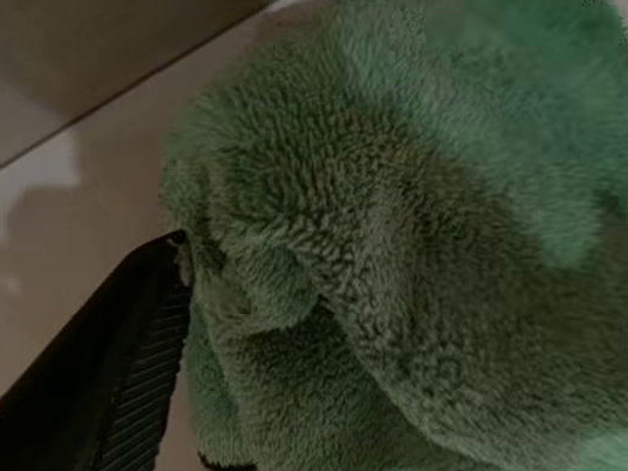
How far off is the point at (253, 136) from whoever took this picture (mm)? No need to be exact.
131mm

What distance is the point at (259, 294) from the camera at (mm)? No need to be exact.
135mm

Between the point at (366, 293) and the point at (314, 189), how far is it (mm)? No need to be exact.
19mm

